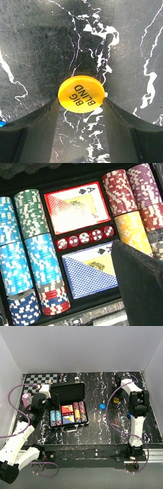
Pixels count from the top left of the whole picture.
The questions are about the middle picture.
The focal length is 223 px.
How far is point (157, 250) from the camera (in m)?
0.338
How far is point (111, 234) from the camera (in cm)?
34.6
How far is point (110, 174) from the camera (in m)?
0.345
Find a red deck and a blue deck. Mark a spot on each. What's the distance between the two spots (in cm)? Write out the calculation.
Red deck: at (78, 207), depth ~ 34.7 cm
Blue deck: at (90, 274), depth ~ 32.6 cm
Offset in the image plane ~ 10.1 cm
Depth offset = 34.7 - 32.6 = 2.1 cm
Distance = sqrt(offset in the image plane**2 + depth offset**2) = sqrt(10.1**2 + 2.1**2) = 10.3 cm
